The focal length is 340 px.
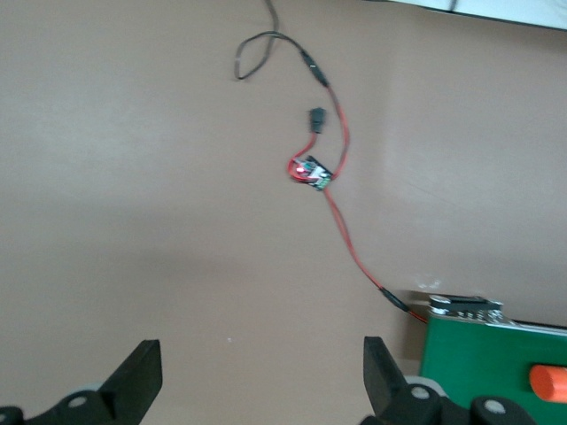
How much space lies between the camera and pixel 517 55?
53.0 cm

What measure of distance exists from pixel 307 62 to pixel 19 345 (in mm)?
664

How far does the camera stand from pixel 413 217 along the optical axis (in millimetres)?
553

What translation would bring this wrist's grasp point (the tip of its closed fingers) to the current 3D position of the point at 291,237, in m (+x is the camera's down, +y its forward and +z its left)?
(-0.028, 0.392, -0.018)

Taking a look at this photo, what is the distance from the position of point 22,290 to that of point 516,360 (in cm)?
78.5

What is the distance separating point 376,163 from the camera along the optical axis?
0.55m

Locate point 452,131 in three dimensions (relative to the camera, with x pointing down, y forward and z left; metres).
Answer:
(-0.135, 0.541, -0.263)

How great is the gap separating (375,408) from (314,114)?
46.0 centimetres

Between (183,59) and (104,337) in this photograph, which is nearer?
(183,59)

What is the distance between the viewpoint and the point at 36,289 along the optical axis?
1.850 feet

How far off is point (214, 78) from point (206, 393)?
519mm

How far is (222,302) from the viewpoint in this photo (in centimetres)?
56.6

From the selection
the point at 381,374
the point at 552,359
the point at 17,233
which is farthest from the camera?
the point at 17,233

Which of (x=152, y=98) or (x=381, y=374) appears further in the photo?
(x=152, y=98)

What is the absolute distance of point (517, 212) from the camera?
55.2cm

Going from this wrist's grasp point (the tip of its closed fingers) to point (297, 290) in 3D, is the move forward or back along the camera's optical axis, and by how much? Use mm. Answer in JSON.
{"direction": "forward", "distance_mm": 400}

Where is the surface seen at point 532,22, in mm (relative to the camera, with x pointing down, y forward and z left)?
(-295, 519, -375)

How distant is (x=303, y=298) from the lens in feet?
1.85

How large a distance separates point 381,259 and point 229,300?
25.7 cm

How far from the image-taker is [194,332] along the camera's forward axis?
0.57 metres

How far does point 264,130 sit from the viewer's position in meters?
0.54

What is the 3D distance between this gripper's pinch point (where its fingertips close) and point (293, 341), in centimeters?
43.3

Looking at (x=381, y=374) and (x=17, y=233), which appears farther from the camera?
(x=17, y=233)

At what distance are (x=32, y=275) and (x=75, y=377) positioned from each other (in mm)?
187

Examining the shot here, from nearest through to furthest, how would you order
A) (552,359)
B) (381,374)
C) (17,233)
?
(381,374) → (552,359) → (17,233)

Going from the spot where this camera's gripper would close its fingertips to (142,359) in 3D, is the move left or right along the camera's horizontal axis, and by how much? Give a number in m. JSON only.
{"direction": "left", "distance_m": 0.045}

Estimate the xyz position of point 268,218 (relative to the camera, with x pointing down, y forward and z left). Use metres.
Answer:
(0.003, 0.554, 0.028)
